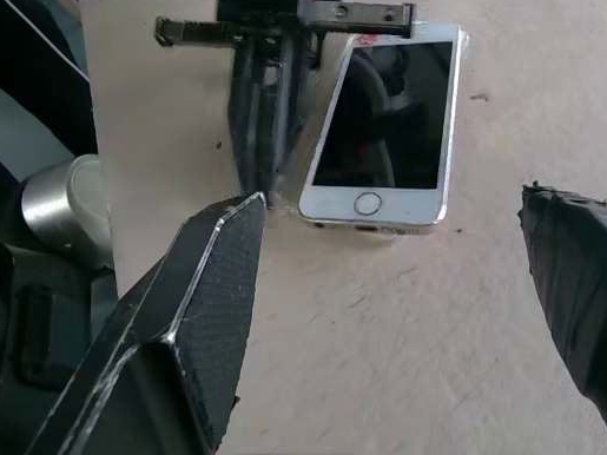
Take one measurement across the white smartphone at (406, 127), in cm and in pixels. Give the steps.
Actual span ≈ 5.6 cm
Opposite edges: (326, 120), (452, 131)
Span in pixels = sqrt((452 - 326)^2 + (131 - 120)^2) = 126 px
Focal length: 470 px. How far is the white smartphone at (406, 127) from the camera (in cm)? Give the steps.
Distance from the camera = focal length * actual span / span in pixels = 470 * 5.6 / 126 = 20.9 cm
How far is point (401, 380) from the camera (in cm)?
16.4
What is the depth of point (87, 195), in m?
0.352
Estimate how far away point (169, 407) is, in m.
0.063
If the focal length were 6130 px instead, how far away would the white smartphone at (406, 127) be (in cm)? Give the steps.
Distance from the camera = focal length * actual span / span in pixels = 6130 * 5.6 / 126 = 272.4 cm
